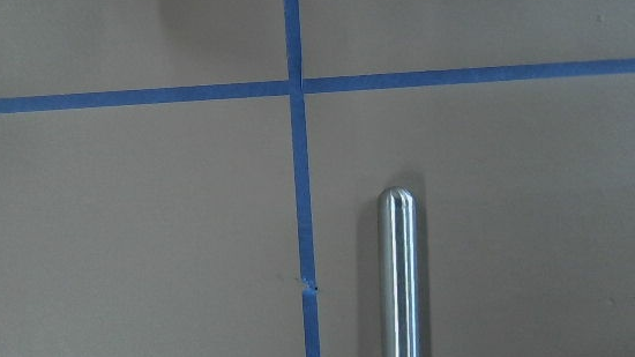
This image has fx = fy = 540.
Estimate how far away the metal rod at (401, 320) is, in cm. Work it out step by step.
True span ≈ 2.2 cm
Opposite edges: (383, 321), (418, 320)
Span in the image = √((418 − 383)² + (321 − 320)²) = 35 px
Distance from the camera = focal length × true span ÷ span in the image = 540 × 2.2 ÷ 35 = 33.9 cm
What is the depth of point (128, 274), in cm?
36.6
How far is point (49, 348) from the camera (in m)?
0.368
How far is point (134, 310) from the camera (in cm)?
36.7
